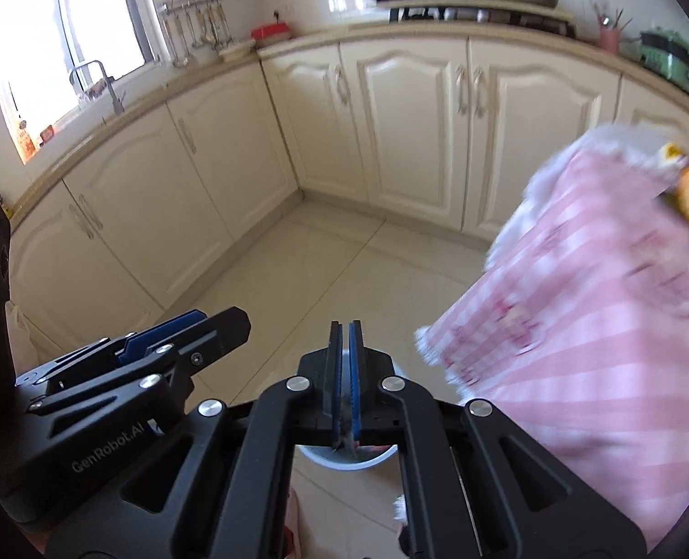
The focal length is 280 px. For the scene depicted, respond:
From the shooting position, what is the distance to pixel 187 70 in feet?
3.293

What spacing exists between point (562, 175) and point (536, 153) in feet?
2.031

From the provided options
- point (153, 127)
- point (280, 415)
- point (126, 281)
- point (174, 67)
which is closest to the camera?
point (280, 415)

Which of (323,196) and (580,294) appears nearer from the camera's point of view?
(580,294)

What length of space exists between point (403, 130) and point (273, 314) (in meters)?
0.766

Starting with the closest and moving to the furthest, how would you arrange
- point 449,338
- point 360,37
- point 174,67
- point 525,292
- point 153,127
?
point 525,292 → point 449,338 → point 360,37 → point 153,127 → point 174,67

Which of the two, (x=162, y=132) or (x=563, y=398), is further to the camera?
(x=162, y=132)

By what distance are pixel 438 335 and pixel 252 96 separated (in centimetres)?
109.1

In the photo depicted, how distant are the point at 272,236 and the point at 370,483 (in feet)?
3.529

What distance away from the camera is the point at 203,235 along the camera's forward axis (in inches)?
39.60

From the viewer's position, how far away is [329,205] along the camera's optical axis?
1.340 m

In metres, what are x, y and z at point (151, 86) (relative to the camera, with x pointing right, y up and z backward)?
(-0.988, 0.953, -0.905)

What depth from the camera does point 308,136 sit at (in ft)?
3.418

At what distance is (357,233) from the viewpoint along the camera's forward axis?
117.3 cm

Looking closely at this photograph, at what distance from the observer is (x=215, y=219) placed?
102.5 centimetres

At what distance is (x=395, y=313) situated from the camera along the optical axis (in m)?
0.896

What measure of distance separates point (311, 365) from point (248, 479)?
52 mm

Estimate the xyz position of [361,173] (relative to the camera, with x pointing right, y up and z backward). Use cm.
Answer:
(6.5, 41.4, -104.6)

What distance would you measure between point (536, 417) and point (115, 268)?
1.091 m

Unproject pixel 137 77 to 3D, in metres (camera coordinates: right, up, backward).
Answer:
(-1.041, 0.972, -0.815)

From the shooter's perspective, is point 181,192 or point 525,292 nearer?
point 525,292

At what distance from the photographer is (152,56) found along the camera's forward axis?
86.4cm

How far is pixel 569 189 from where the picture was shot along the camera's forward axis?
0.123 metres
